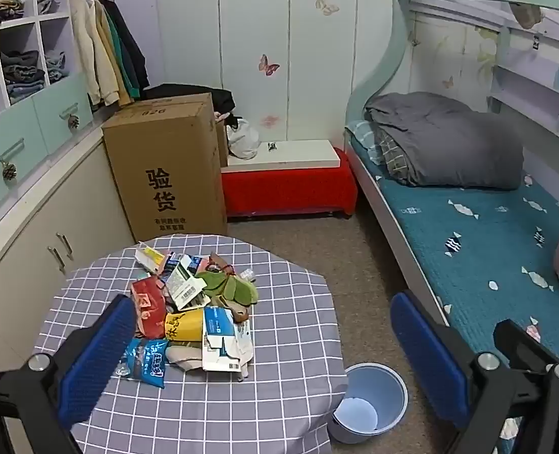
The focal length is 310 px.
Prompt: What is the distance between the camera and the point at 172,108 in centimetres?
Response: 119.2 cm

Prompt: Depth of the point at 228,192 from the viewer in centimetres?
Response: 173.4 cm

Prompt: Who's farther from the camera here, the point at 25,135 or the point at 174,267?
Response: the point at 25,135

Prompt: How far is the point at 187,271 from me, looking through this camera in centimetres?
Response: 51.1 cm

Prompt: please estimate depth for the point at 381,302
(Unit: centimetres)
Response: 142.6 cm

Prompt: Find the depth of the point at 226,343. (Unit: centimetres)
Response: 44.5 cm

